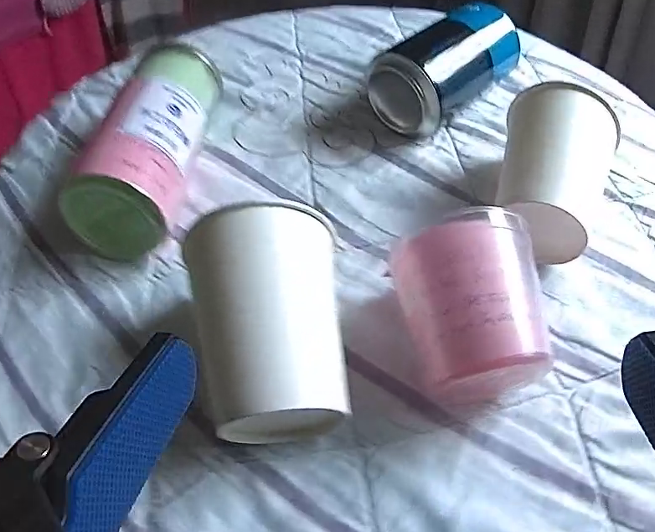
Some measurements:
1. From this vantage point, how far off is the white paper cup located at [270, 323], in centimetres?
~19.2 centimetres
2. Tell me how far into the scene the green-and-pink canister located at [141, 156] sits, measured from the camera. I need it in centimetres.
~24.8 centimetres
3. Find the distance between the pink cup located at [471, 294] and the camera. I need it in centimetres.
~19.5 centimetres
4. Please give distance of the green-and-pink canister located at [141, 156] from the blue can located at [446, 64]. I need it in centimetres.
~19.1 centimetres
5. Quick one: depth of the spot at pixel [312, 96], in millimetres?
~366 millimetres
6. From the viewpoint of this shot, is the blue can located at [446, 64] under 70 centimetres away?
yes
